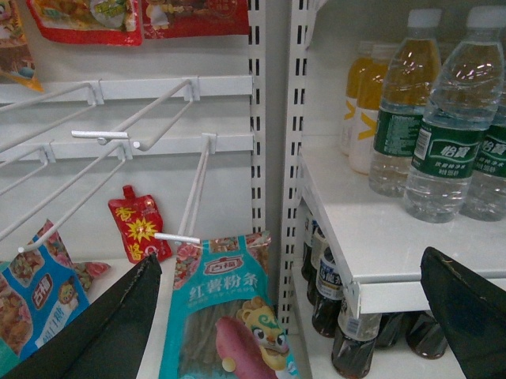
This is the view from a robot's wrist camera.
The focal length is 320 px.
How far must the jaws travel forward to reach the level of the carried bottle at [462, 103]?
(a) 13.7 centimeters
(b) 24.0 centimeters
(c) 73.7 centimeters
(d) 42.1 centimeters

(b) 24.0 centimeters

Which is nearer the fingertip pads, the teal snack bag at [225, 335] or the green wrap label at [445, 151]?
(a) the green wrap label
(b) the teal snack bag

(a) the green wrap label

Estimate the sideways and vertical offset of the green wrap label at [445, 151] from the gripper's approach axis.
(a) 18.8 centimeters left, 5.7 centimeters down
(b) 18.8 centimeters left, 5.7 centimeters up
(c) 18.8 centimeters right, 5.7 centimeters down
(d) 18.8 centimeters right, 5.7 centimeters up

(c) 18.8 centimeters right, 5.7 centimeters down

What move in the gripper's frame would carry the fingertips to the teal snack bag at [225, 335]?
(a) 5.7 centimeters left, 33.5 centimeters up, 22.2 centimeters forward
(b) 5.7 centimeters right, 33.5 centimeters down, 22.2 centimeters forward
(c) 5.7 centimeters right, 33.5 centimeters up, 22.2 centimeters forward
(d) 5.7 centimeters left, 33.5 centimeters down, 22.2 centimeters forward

(d) 5.7 centimeters left, 33.5 centimeters down, 22.2 centimeters forward

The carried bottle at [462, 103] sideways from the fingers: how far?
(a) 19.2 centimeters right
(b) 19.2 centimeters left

(a) 19.2 centimeters right

